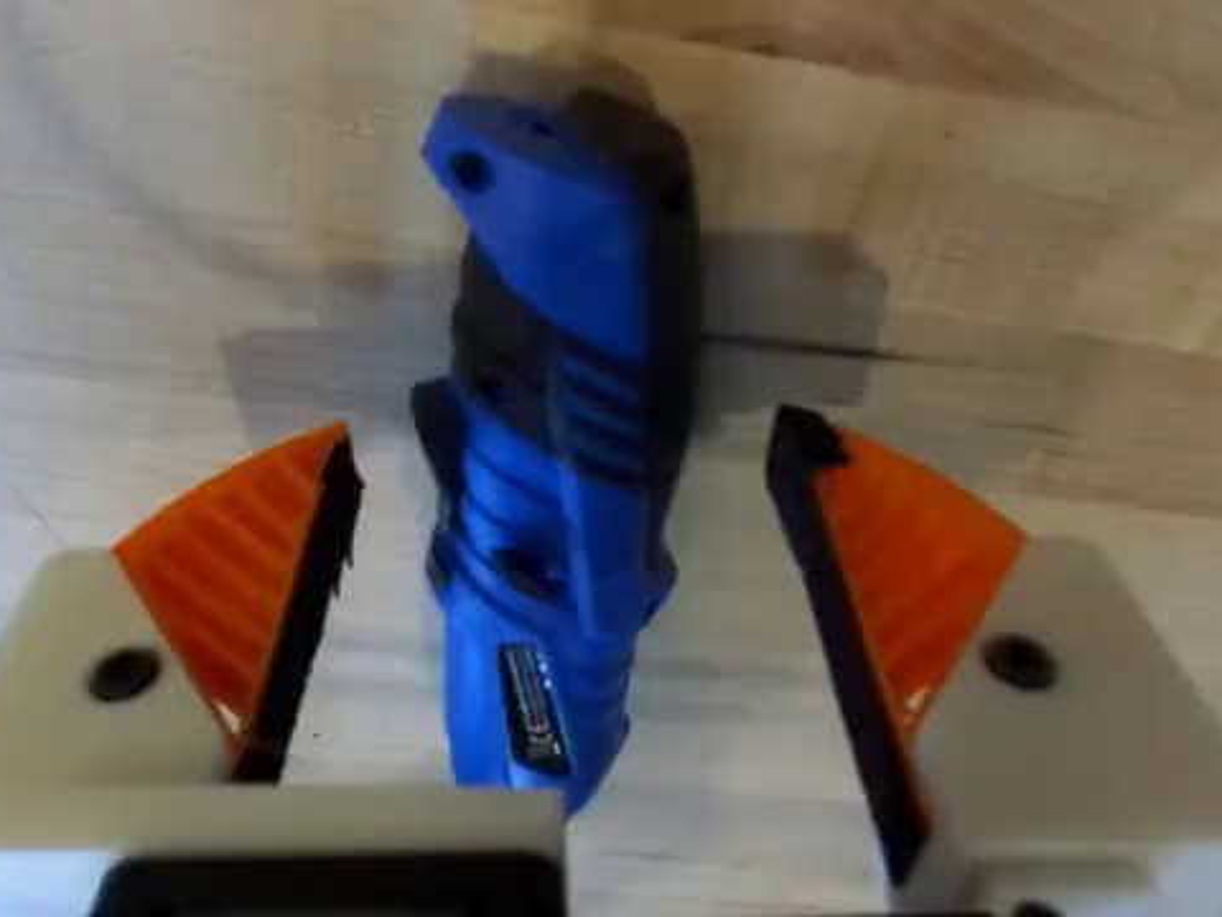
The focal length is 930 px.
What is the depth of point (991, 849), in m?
0.089
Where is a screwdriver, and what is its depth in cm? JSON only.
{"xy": [558, 383], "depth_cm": 17.5}
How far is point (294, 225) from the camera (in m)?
0.197
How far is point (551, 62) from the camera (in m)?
0.180
